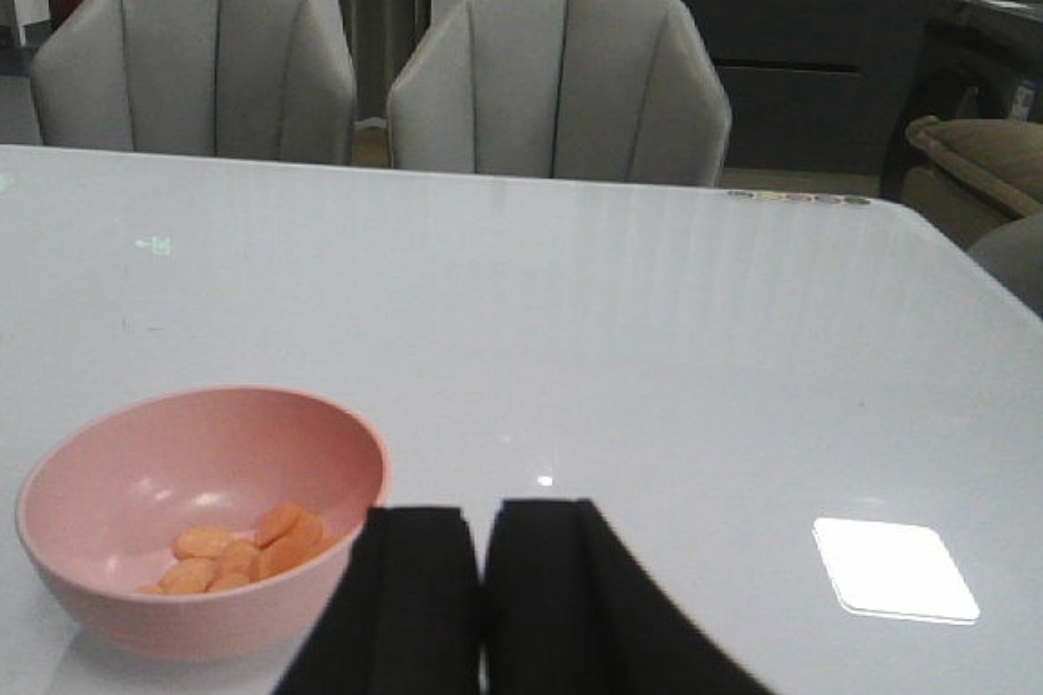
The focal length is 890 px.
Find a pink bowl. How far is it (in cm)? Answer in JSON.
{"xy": [170, 464], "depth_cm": 38.6}
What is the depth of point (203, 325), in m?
0.58
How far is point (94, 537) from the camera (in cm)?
35.3
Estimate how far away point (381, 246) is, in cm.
72.4
